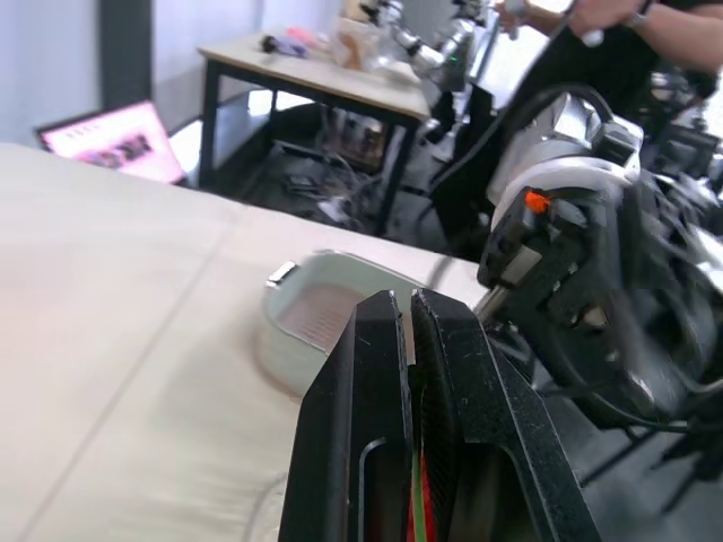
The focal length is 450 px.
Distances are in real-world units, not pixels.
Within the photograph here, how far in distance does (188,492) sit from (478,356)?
0.301 meters

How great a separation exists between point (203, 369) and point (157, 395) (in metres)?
0.044

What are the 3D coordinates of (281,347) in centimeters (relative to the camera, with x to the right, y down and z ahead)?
(-6.7, 6.3, 35.9)

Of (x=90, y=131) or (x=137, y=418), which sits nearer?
(x=137, y=418)

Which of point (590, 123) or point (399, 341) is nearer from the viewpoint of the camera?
point (399, 341)

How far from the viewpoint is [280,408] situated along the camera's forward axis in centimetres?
37.4

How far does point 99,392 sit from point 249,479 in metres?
0.138

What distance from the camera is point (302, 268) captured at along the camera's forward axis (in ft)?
1.380

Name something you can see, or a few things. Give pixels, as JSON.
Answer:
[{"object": "green stem", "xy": [415, 514]}]

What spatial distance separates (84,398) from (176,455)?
3.49 inches

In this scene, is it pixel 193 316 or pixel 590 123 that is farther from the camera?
pixel 193 316

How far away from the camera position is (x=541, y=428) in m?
0.061

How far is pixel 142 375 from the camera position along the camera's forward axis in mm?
367

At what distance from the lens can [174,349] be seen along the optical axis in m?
0.396

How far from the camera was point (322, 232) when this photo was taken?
25.56 inches

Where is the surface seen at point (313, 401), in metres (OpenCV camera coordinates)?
(-0.008, 0.020, 0.067)

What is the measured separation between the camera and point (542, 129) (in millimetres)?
248

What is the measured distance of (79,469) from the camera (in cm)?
29.4
